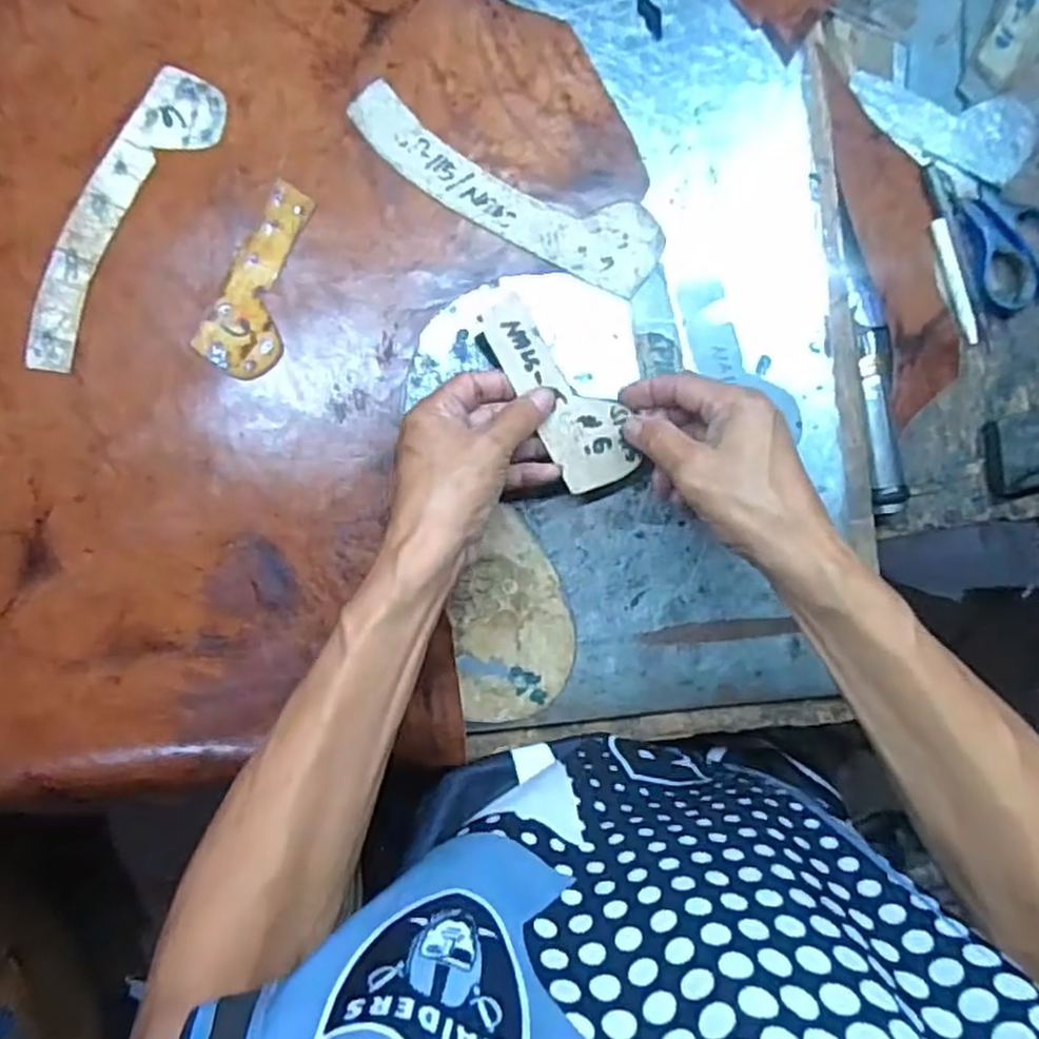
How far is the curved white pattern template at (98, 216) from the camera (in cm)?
43.7
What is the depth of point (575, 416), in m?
0.427
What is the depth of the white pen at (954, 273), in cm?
49.0
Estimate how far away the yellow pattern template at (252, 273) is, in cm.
44.2
